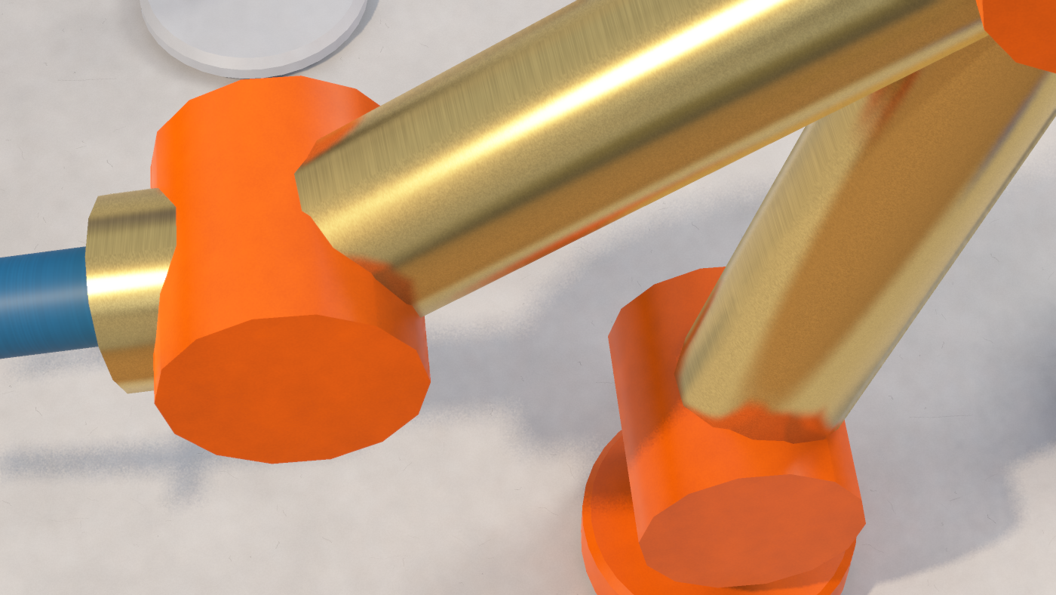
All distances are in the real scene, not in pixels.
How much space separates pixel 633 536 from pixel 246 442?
30.2cm

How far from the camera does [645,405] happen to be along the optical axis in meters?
1.091

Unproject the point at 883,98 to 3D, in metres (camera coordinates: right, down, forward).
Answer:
(0.136, -0.076, 0.891)

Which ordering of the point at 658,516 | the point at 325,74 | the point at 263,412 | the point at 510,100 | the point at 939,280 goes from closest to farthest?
1. the point at 510,100
2. the point at 263,412
3. the point at 939,280
4. the point at 658,516
5. the point at 325,74

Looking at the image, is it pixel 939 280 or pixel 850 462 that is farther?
pixel 850 462

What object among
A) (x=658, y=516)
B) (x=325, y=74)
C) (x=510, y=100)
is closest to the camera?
(x=510, y=100)

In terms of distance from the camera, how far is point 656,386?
108.9cm

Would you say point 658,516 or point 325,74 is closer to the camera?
point 658,516

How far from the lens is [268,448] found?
3.072 ft

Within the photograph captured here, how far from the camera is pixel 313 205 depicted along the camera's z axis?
0.888 meters

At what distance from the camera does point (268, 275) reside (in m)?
0.872

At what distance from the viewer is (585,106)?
2.778ft

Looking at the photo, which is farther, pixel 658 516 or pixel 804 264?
pixel 658 516

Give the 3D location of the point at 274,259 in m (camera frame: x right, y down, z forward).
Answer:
(-0.096, -0.014, 0.876)

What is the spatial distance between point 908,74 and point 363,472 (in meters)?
0.484

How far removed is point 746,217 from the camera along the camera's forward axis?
1.333m

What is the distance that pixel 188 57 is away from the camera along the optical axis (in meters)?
1.380

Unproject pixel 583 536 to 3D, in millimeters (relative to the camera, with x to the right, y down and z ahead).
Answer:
(28, 122, 1188)

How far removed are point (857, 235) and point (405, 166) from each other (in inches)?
7.55

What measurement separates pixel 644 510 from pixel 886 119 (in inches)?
10.25

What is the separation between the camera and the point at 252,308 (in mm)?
863

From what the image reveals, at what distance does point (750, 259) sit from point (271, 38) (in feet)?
1.562

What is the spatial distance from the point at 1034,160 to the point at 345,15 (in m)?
0.417
